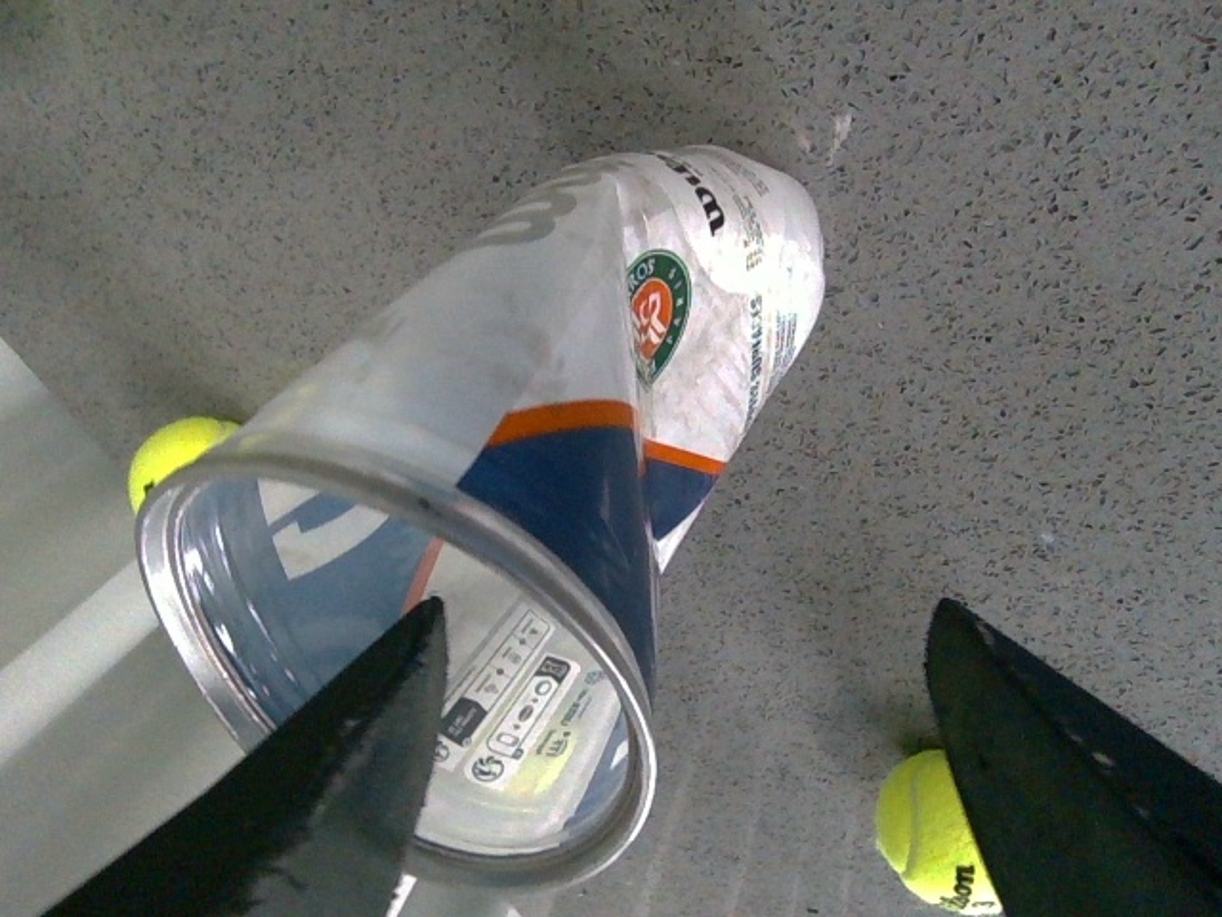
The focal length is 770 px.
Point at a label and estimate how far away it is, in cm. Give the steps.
Pixel: (659, 285)
Edge pixels: (659, 251), (659, 373)
Apparent size = 373 - 251 = 122 px
Actual size ≈ 2.6 cm
Depth = focal length · actual size / apparent size = 770 · 2.6 / 122 = 16.4 cm
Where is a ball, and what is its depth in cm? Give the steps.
Pixel: (188, 438)
Edge pixels: (128, 486), (211, 419)
Apparent size = √((211 - 128)² + (486 - 419)²) = 107 px
Actual size ≈ 5.0 cm
Depth = focal length · actual size / apparent size = 770 · 5.0 / 107 = 36.0 cm
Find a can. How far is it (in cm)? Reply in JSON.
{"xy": [524, 421], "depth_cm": 9.8}
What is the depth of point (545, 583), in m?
0.089
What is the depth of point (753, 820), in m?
0.444
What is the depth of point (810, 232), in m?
0.237
